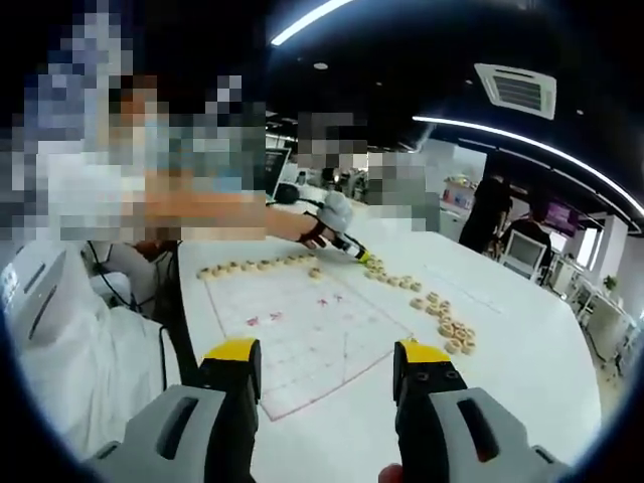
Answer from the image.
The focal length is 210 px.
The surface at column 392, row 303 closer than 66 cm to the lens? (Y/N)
Y

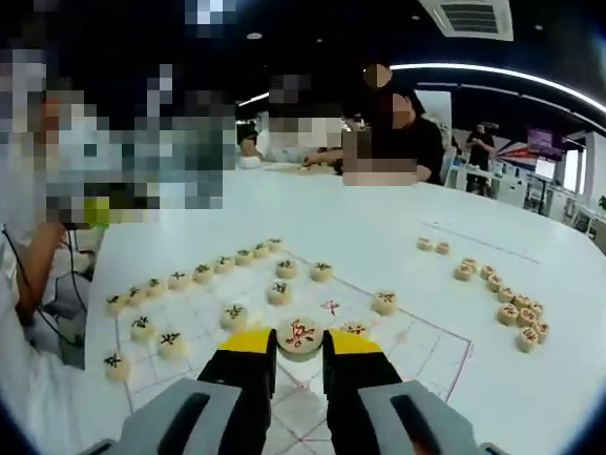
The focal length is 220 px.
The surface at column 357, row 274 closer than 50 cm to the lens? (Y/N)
Y

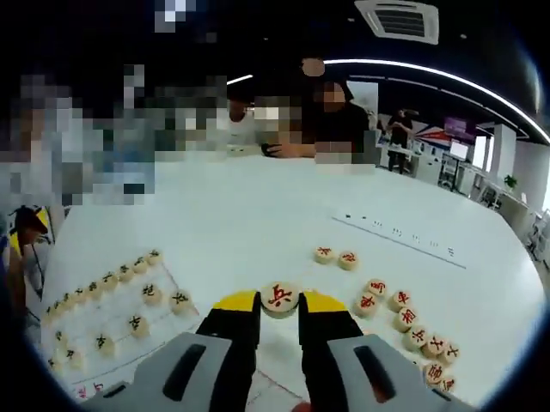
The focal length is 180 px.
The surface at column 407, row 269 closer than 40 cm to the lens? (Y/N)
Y

